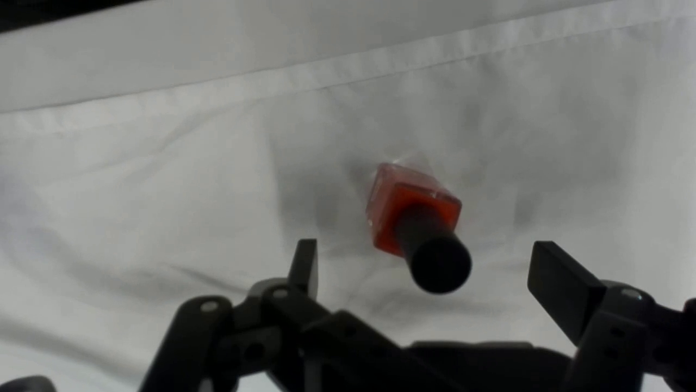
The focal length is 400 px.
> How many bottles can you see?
One
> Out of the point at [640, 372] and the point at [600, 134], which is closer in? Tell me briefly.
The point at [640, 372] is closest.
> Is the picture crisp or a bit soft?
A bit soft and blurry
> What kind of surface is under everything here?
White, wrinkled fabric
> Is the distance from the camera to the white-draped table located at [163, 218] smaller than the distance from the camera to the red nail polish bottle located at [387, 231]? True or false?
false
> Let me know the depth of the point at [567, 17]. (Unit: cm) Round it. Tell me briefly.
It's about 17cm away.
